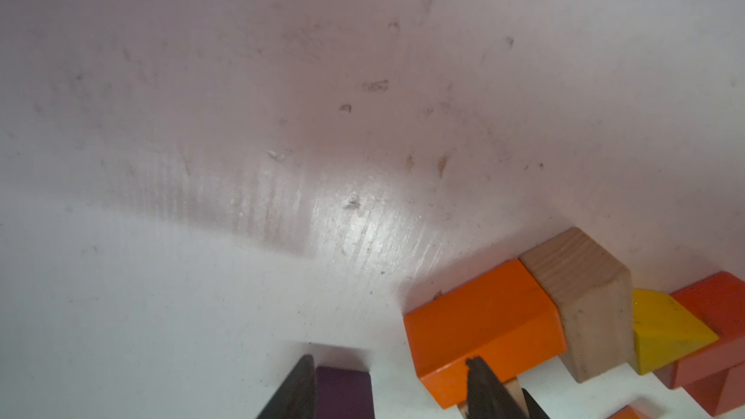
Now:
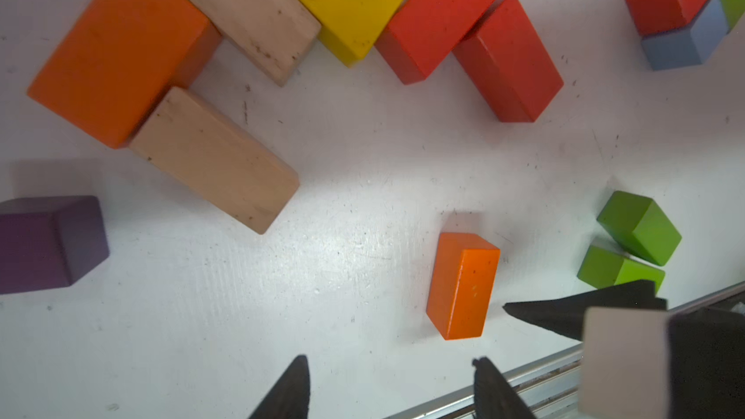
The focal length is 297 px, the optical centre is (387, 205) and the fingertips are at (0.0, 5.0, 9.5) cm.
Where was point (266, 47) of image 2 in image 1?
[588, 367]
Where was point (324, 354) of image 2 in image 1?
out of view
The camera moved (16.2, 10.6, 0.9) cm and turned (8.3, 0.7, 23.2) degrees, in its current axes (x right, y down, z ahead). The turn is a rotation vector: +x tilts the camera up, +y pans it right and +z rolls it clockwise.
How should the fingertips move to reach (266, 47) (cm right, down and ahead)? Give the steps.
Same point in image 1: (588, 367)
Lens distortion: small
Corrected for the turn = (588, 367) rotated by (-8.3, -0.7, -23.2) degrees = (656, 323)
Shift in x = 656 - 266 = 390 px
Pixels from centre = 656 - 387 = 269 px
Depth = (focal length · move right - pixels from centre · move ahead) / shift = (297 · 16.2 - 269 · 0.9) / 390 = (4811.4 - 242.1) / 390 = 4569.3 / 390 = 11.7 cm
Right of the camera ≈ -4.8 cm
Down from the camera ≈ -5.8 cm
Offset = (right, down, depth) - fingertips = (-4.8, -5.8, 11.7) - (0.0, 5.0, 9.5) = (-4.8, -10.8, 2.2) cm
Between the fingers? no
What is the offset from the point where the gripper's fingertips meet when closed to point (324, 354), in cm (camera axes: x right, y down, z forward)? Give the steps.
Same point in image 1: out of view, so can't triangulate
Depth by eye ≈ 19.5 cm
Right of the camera ≈ -4.2 cm
Down from the camera ≈ 9.2 cm
Offset = (right, down, depth) - fingertips = (-4.2, 9.2, 19.5) - (0.0, 5.0, 9.5) = (-4.2, 4.2, 10.0) cm
Between the fingers? no
